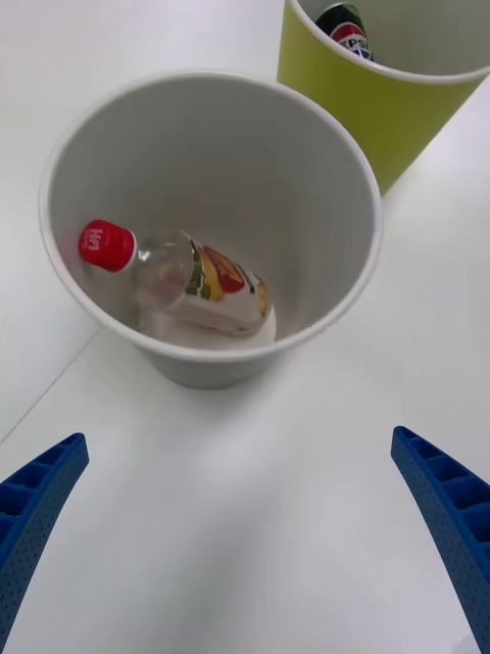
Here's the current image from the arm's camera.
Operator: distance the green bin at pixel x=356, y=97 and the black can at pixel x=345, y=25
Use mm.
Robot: 146 mm
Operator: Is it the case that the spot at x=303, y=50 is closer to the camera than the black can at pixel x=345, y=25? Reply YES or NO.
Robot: YES
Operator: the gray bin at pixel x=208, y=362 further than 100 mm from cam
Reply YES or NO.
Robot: YES
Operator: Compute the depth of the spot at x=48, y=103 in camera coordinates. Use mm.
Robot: 514 mm
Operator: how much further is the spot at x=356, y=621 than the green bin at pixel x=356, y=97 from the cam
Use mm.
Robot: 53 mm
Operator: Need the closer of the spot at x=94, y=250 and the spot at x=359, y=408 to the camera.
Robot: The spot at x=94, y=250
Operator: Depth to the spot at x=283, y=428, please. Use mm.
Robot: 427 mm
